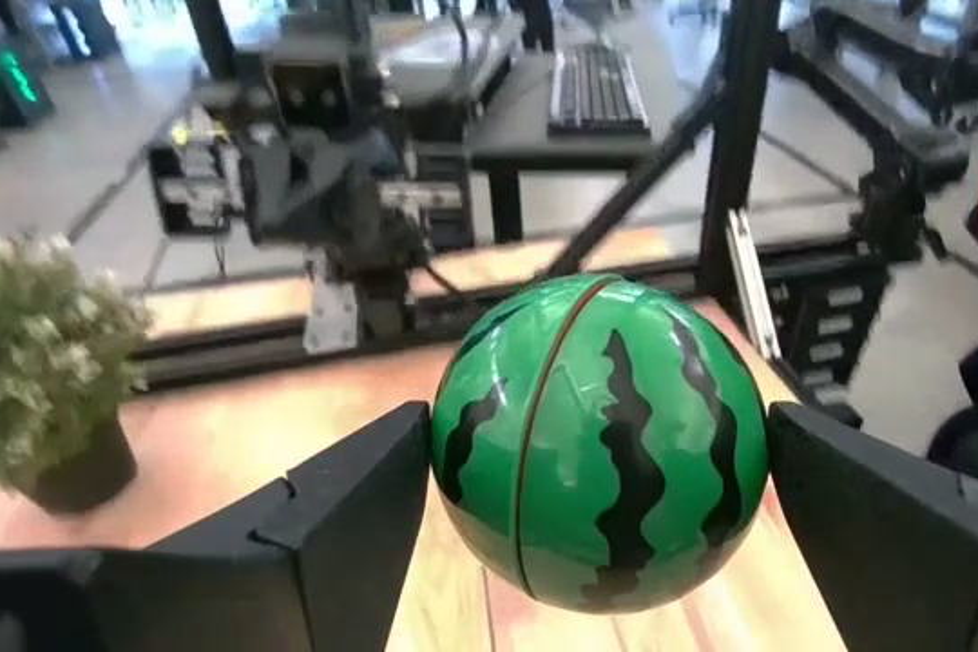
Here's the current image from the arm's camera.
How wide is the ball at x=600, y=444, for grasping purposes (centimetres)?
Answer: Measured across, the ball at x=600, y=444 comes to 5.7 centimetres.
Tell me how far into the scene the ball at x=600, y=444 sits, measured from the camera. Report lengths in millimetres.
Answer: Measured from the camera, the ball at x=600, y=444 is 85 millimetres away.
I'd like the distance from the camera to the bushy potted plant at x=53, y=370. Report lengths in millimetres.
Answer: The distance between the lens and the bushy potted plant at x=53, y=370 is 358 millimetres.
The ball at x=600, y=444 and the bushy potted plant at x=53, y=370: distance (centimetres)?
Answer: The distance of the ball at x=600, y=444 from the bushy potted plant at x=53, y=370 is about 41.7 centimetres.
